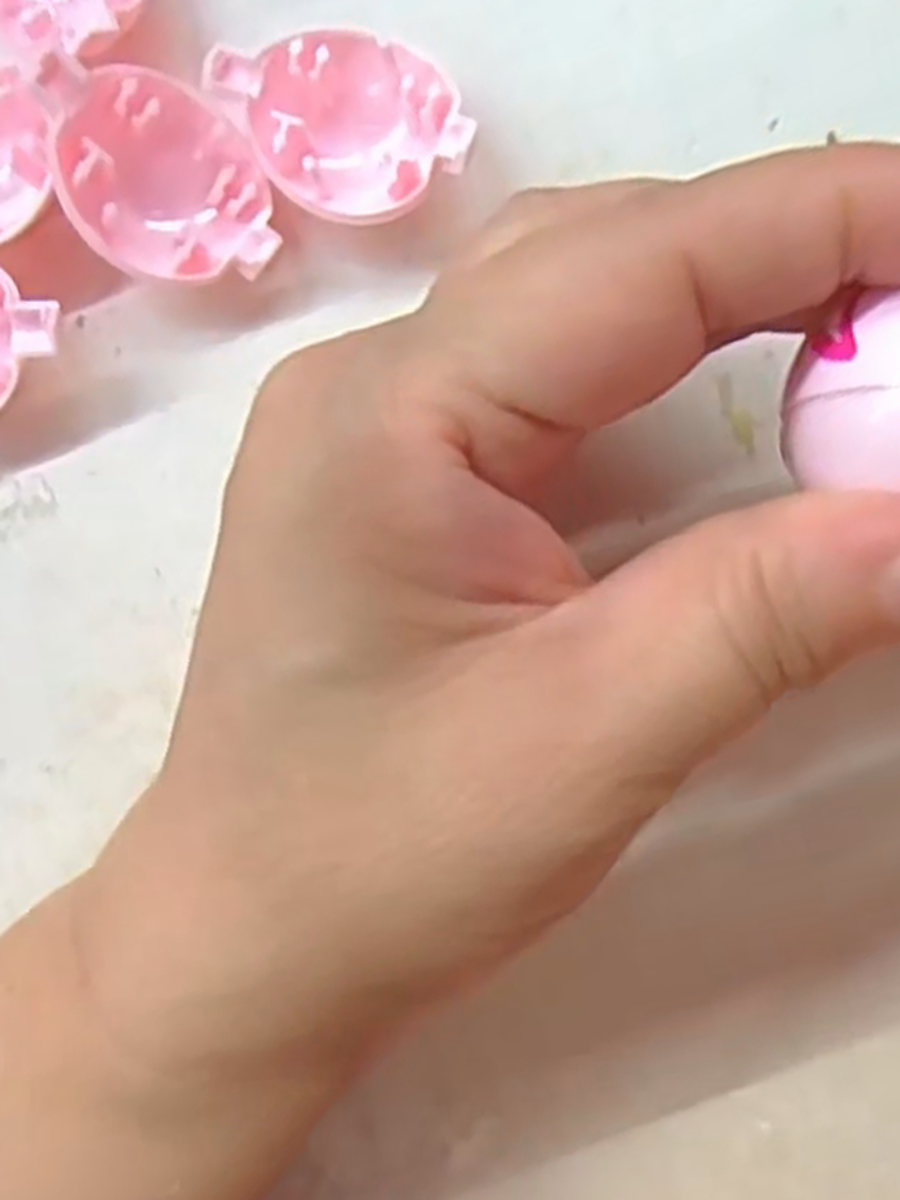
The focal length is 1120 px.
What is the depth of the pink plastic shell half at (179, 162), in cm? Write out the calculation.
Endpoints: (50, 174), (265, 174)
True size ≈ 3.4 cm
Size in the image = 265 - 50 = 215 px
Depth = focal length · true size / size in the image = 1120 · 3.4 / 215 = 17.7 cm
